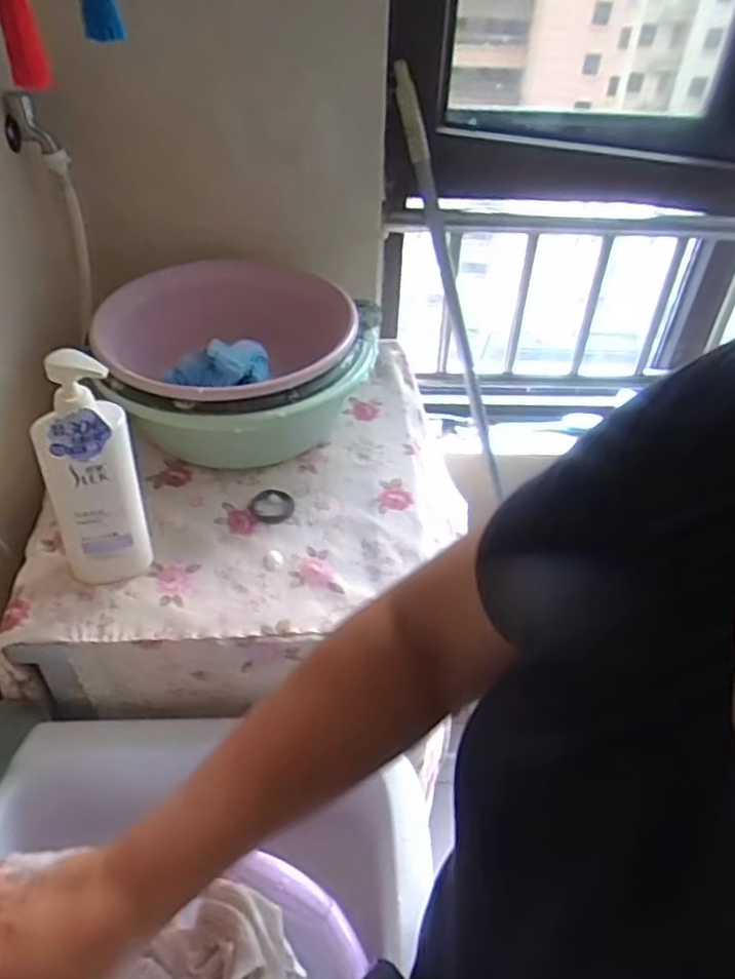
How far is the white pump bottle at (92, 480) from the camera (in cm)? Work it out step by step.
Endpoints: (59, 350), (117, 582)
Physical size ≈ 24.3 cm
Size in pixels = √((117 - 59)² + (582 - 350)²) = 239 px
Focal length ≈ 690 px
Distance = focal length × physical size / size in pixels = 690 × 24.3 / 239 = 70.2 cm
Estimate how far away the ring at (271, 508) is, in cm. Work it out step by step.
Endpoints: (247, 506), (294, 506)
Physical size ≈ 6.1 cm
Size in pixels = 294 - 247 = 47 px
Distance = focal length × physical size / size in pixels = 690 × 6.1 / 47 = 89.6 cm
